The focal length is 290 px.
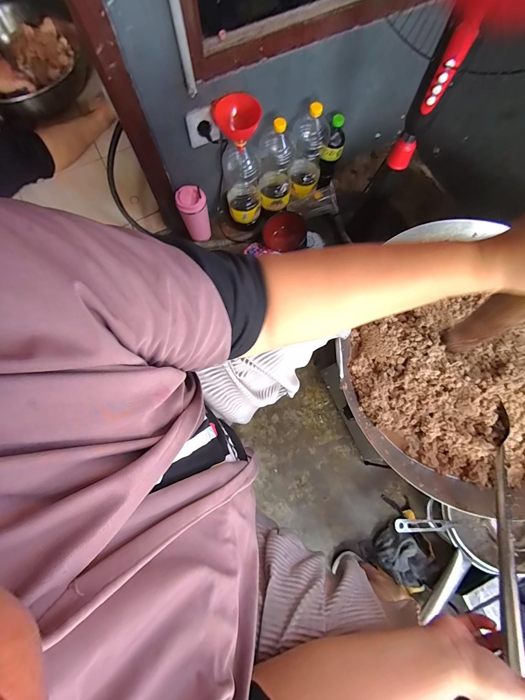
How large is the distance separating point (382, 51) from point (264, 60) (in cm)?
34.9

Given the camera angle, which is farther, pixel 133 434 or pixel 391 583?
pixel 391 583

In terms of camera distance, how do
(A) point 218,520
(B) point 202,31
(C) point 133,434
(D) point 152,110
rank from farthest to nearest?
(D) point 152,110 → (B) point 202,31 → (A) point 218,520 → (C) point 133,434

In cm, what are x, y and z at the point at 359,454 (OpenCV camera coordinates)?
(27.7, 30.1, 82.5)

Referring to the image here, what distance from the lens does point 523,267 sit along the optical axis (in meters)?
0.218

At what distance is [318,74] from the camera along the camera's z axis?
0.709 metres

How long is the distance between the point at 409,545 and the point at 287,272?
820 millimetres

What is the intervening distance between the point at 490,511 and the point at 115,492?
631mm

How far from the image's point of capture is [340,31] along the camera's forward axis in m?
0.651

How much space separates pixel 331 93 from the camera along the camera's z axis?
0.793 m

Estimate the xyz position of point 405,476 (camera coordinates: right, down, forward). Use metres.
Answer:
(0.262, 0.231, 0.526)

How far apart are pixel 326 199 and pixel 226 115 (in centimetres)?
38.6

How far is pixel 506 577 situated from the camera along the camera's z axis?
397mm

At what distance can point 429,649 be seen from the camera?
313 mm

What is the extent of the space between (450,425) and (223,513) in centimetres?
52.2

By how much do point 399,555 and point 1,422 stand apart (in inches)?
35.86

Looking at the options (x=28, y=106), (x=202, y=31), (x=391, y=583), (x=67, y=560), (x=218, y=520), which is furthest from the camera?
(x=28, y=106)

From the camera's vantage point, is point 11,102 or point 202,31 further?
point 11,102

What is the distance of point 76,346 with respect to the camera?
0.131 m

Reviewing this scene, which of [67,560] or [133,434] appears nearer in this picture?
[67,560]

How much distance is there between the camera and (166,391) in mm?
208

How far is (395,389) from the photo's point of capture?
0.607 metres

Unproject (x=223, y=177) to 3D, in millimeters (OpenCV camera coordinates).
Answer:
(-114, -508, 846)
